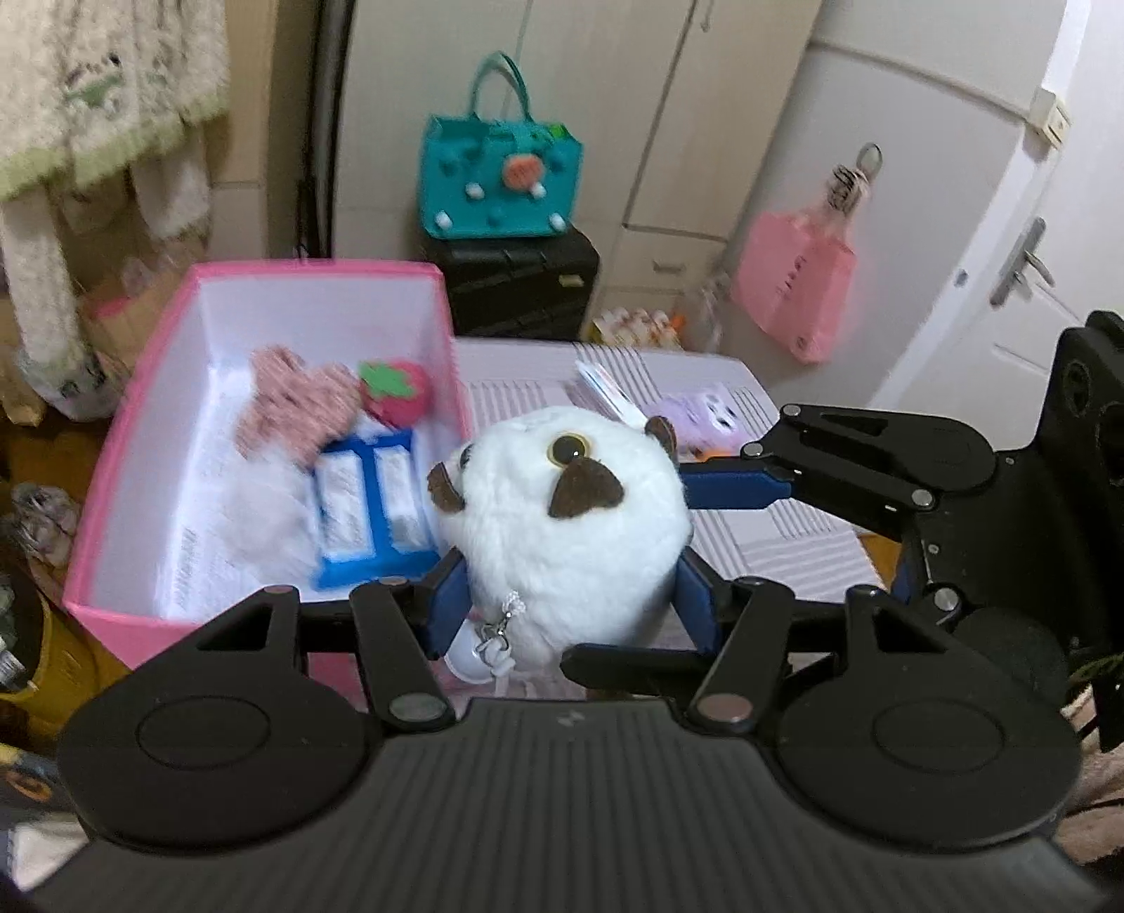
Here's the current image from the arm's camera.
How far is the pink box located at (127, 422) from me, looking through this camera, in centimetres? Maybe 21.9 centimetres.
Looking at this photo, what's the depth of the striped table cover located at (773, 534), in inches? Somewhere near 17.1 inches.
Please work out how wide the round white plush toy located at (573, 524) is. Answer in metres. I'd estimate 0.066 metres.
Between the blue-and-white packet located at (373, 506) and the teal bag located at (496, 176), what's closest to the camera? The blue-and-white packet is the nearer one.
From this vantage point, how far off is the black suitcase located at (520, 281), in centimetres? Somewhere near 100.2 centimetres.
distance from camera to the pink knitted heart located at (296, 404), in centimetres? Its depth is about 32.9 centimetres.
